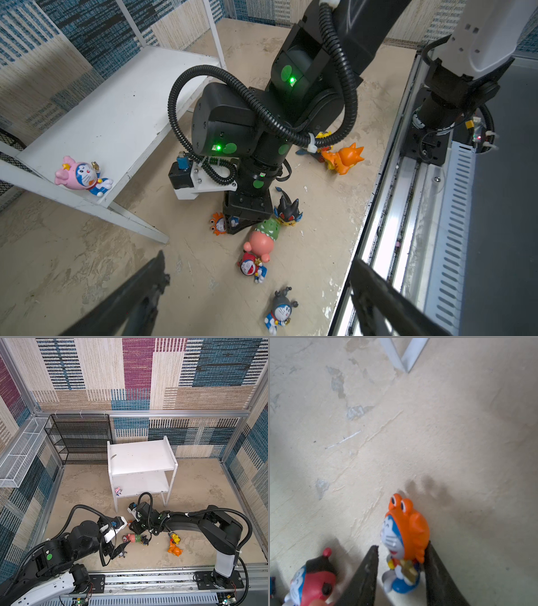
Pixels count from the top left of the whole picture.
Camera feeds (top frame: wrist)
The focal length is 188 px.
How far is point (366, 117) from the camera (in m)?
0.44
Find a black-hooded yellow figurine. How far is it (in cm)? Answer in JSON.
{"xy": [287, 210], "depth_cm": 29.9}
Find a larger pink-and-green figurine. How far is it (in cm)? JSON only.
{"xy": [262, 236], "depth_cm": 30.1}
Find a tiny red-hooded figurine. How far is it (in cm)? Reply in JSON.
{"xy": [250, 266], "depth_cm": 29.2}
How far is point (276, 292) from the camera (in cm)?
26.7
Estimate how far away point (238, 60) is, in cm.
62.4
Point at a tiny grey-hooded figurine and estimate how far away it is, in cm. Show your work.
Location: (281, 312)
Opposite edges: (271, 305), (290, 315)
Span in pixels = sqrt((290 - 271)^2 + (315 - 305)^2) = 21 px
Real span: about 2.8 cm
Distance from the camera = focal length * real span / span in pixels = 188 * 2.8 / 21 = 25.1 cm
